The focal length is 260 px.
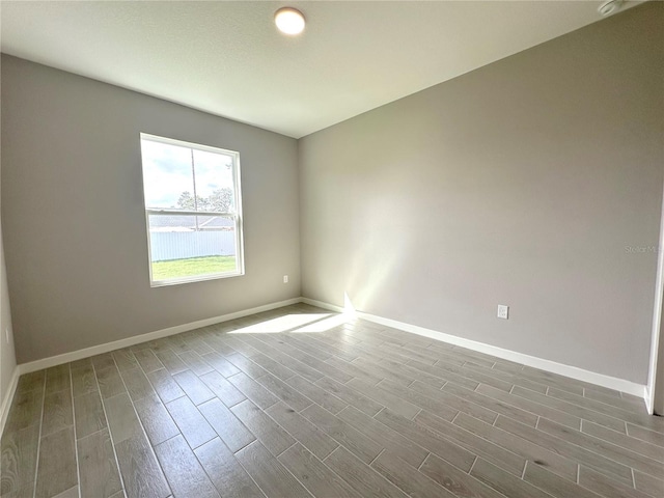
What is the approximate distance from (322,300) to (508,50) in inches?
139

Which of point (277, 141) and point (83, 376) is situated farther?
point (277, 141)

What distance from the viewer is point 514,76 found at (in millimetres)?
2193

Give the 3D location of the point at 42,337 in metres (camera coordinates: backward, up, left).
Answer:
(-2.30, -0.78, 2.56)

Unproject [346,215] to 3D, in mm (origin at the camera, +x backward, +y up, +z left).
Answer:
(-3625, 470, -195)

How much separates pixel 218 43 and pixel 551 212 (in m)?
2.94

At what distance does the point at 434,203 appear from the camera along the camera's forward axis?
109 inches

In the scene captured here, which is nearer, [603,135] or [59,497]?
[59,497]

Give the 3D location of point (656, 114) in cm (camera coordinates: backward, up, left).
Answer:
(-171, 88, -214)

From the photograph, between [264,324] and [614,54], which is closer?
[614,54]

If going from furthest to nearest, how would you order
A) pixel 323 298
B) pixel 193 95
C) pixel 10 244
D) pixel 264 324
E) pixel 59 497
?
pixel 323 298 > pixel 264 324 > pixel 193 95 > pixel 10 244 > pixel 59 497

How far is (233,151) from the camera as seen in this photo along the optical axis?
3.49 metres

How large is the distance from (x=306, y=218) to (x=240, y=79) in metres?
2.11

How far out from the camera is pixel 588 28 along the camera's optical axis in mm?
1869

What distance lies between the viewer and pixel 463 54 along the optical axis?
2.17 metres

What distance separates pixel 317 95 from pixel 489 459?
327 centimetres

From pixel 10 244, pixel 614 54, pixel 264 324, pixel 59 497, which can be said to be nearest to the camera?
pixel 59 497

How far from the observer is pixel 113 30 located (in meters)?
1.84

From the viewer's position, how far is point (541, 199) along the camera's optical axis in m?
2.14

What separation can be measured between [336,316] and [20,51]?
3.90 m

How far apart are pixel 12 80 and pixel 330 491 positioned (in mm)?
3688

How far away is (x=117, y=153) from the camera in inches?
102

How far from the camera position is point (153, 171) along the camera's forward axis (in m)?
2.87
